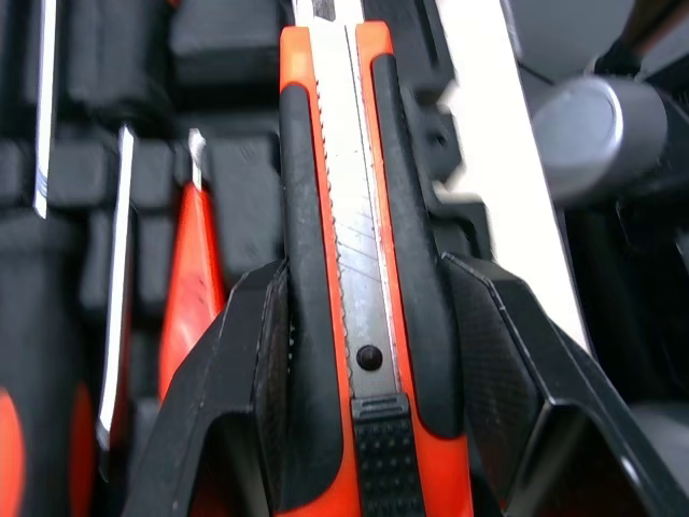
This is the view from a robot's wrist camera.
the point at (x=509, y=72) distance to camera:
6.3 inches
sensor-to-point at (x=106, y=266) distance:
4.3 inches
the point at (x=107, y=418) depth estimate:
3.8 inches
